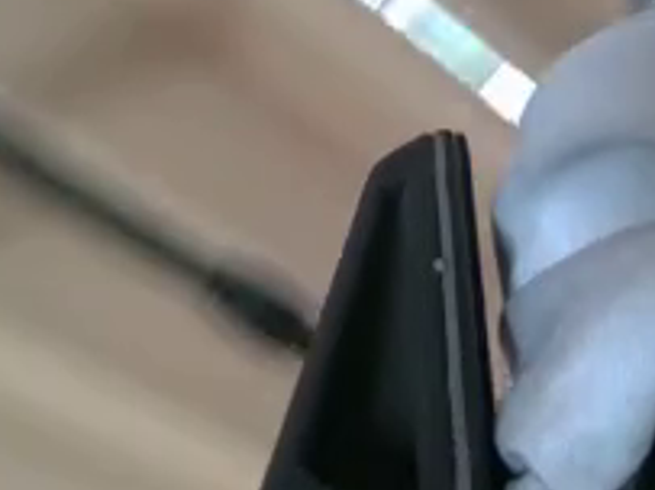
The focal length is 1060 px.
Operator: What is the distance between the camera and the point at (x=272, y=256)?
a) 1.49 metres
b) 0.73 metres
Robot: b) 0.73 metres
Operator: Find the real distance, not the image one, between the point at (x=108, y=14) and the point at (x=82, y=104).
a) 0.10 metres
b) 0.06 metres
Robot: b) 0.06 metres
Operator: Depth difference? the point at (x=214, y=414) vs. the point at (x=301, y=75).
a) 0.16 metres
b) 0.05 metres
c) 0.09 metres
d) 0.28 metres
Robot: a) 0.16 metres
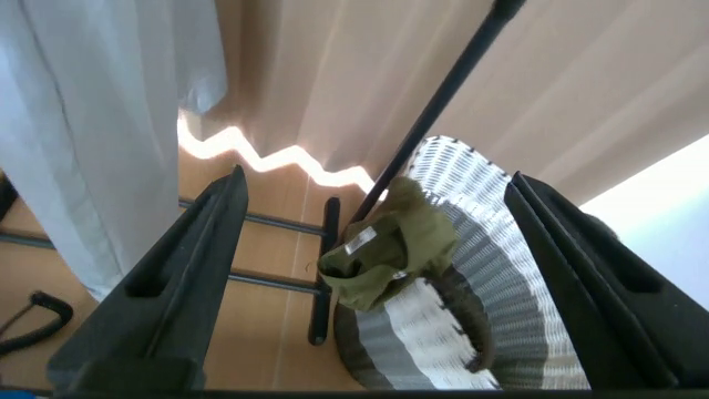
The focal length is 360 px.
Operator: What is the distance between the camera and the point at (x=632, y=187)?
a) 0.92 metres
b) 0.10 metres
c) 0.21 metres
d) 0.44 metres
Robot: a) 0.92 metres
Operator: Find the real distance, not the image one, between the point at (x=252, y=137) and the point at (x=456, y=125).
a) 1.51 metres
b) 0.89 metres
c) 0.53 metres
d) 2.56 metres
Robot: c) 0.53 metres
